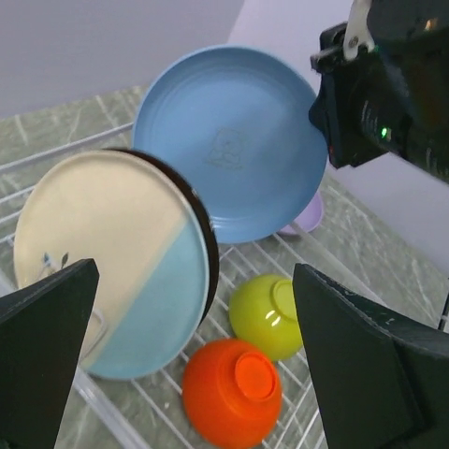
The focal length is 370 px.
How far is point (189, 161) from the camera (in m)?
0.389
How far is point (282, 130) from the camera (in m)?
0.374
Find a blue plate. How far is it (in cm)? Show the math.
Pixel: (223, 116)
Edge pixels: (174, 63), (304, 207)
Apparent span = sqrt((304 - 174)**2 + (207 - 63)**2) = 194 px
True span ~ 19.3 cm
Distance = focal length * true span / apparent span = 370 * 19.3 / 194 = 36.8 cm
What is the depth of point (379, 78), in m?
0.227
